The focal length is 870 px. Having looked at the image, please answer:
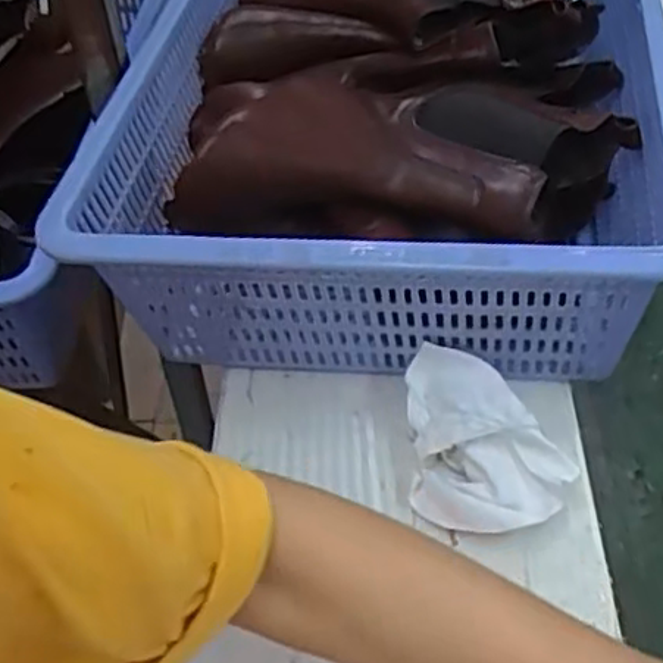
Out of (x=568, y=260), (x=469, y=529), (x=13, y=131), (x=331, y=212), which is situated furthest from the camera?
(x=13, y=131)

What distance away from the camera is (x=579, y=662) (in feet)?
1.121

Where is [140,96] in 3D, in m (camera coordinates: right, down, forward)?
(-0.129, -0.160, 0.594)

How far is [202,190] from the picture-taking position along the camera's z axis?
54.2 cm

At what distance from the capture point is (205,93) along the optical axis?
25.64 inches

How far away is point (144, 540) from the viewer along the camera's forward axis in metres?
0.323

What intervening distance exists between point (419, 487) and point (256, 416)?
0.418 feet

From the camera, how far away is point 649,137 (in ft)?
1.778

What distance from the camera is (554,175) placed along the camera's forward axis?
0.540 meters

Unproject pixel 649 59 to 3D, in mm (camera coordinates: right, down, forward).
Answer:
(222, -190, 574)

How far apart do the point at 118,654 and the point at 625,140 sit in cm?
41.0

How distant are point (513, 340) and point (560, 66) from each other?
24.6cm

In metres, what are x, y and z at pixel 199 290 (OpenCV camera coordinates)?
(-0.077, -0.025, 0.526)

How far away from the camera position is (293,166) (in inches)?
21.15

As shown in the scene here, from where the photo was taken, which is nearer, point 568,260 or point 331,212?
point 568,260

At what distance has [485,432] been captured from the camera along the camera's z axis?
1.653 feet

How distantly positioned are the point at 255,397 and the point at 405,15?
1.007ft

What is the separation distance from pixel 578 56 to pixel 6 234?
471mm

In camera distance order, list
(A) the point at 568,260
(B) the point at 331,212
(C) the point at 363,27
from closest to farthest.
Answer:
1. (A) the point at 568,260
2. (B) the point at 331,212
3. (C) the point at 363,27

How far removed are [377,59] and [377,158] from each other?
0.153m

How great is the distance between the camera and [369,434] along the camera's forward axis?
1.854 ft

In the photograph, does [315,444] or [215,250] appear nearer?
[215,250]
